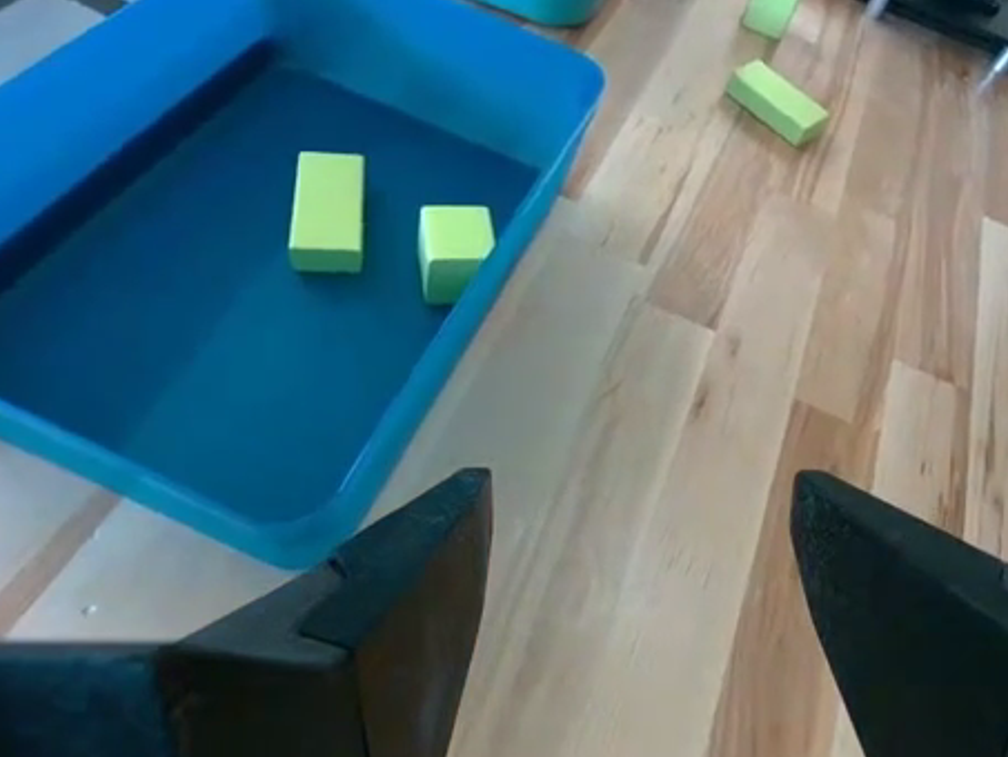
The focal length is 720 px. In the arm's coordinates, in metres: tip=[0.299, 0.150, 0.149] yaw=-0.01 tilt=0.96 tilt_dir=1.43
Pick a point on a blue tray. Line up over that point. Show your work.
Blue tray: at (103, 319)
Spot straight below the gripper: (531, 712)
Gap right in the picture ≈ -0.179 m
Gap up in the picture ≈ 0.135 m
Picture right, in the arm's axes = (cos(yaw), sin(yaw)) = (cos(-0.01), sin(-0.01)) = (1.000, -0.010)
Picture up, in the arm's axes = (-sin(yaw), cos(yaw)) = (0.010, 1.000)
Move = gap right × picture right + gap up × picture up = -0.179 × (1.000, -0.010) + 0.135 × (0.010, 1.000) = (-0.178, 0.137) m
New position = tip + move = (0.299, 0.150) + (-0.178, 0.137) = (0.121, 0.287) m
Length of the move = √((-0.178)² + 0.137²) = 0.225 m
Lined up before moving (within 0.02 m)? 0.225 ≥ 0.02, so no
